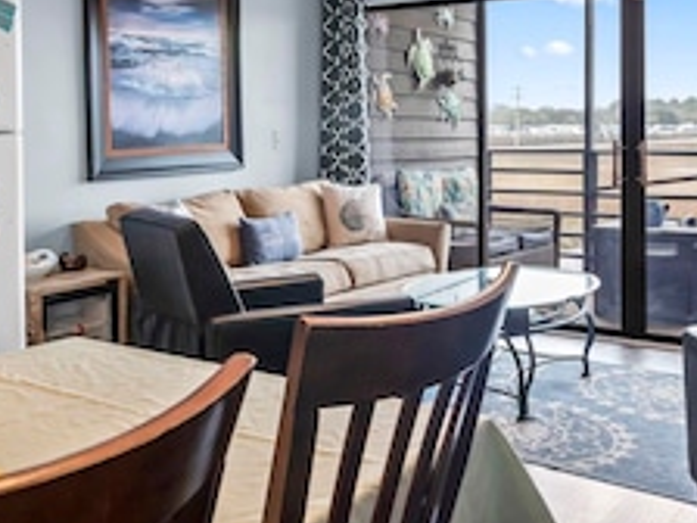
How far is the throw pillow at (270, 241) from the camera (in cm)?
505.9
